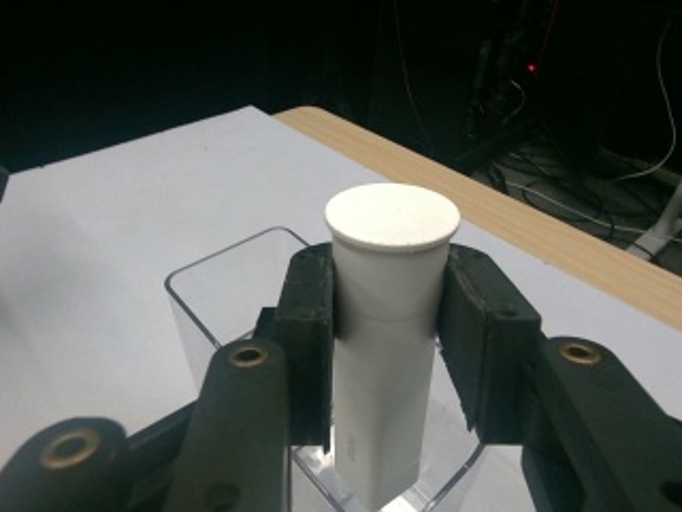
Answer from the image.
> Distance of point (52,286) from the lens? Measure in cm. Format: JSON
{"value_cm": 32.2}
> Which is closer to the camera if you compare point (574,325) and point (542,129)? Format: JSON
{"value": "point (574,325)"}
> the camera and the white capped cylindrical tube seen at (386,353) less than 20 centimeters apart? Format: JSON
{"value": true}
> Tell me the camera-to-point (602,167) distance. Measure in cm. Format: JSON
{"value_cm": 176.3}
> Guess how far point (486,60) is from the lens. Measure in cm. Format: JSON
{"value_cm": 163.5}
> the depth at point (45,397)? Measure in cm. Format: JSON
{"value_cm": 25.6}
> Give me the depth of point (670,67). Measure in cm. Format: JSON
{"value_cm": 139.5}
